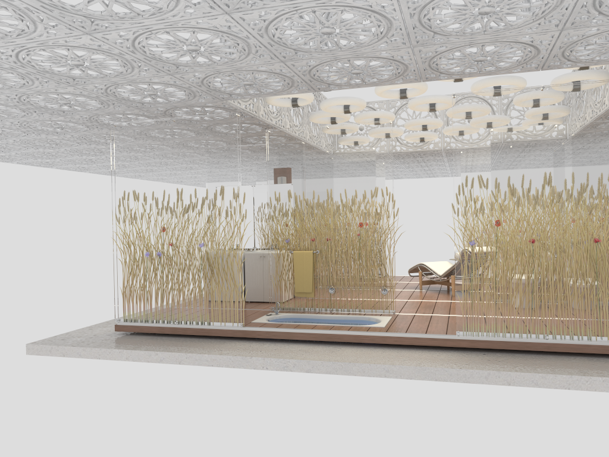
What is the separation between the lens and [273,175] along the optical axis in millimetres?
7574

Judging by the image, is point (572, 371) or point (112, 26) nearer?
point (112, 26)

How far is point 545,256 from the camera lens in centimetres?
541

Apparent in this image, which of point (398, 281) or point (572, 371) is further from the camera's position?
point (398, 281)

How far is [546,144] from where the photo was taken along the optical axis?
5.39 m

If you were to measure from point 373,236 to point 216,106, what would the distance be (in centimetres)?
271

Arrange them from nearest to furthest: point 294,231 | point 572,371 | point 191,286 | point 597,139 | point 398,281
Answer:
point 572,371 < point 597,139 < point 191,286 < point 294,231 < point 398,281

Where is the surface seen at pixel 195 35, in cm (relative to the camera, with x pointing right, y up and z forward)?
(-89, 157, 428)

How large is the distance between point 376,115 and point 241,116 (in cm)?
250

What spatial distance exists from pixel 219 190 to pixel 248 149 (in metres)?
2.72

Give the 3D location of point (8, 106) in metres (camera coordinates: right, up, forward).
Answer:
(-3.73, 1.53, 6.64)

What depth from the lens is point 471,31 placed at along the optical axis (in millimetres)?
4327

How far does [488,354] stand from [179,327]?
3690 millimetres

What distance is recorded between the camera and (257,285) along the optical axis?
8.41 m

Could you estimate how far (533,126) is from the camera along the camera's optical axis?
17.8 feet

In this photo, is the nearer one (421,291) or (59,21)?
(59,21)

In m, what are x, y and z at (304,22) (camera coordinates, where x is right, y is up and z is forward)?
(0.00, 1.58, 4.05)

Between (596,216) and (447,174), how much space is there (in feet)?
42.2

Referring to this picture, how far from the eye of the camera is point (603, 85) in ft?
17.2

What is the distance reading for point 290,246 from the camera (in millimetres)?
7516

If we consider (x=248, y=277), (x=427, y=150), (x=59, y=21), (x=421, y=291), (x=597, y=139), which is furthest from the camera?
(x=427, y=150)

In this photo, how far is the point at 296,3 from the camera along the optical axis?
3697 mm

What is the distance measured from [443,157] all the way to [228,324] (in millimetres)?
8430
